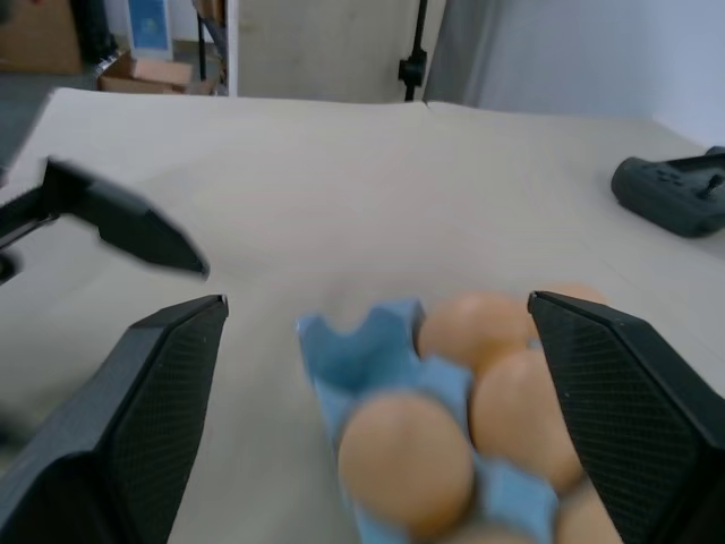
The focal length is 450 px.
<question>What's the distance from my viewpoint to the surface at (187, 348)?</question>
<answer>7.9 cm</answer>
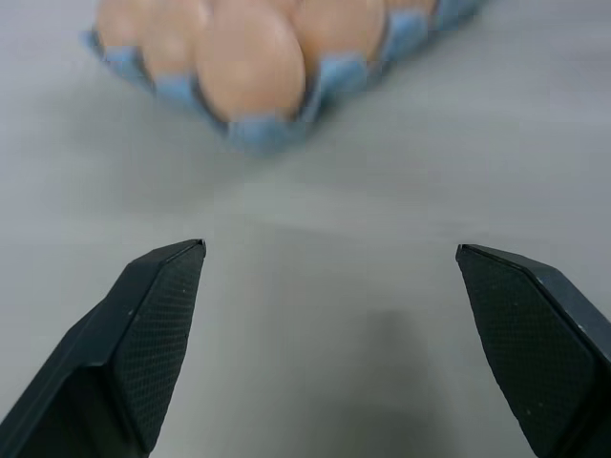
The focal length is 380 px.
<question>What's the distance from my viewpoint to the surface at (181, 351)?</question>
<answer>8.4 cm</answer>
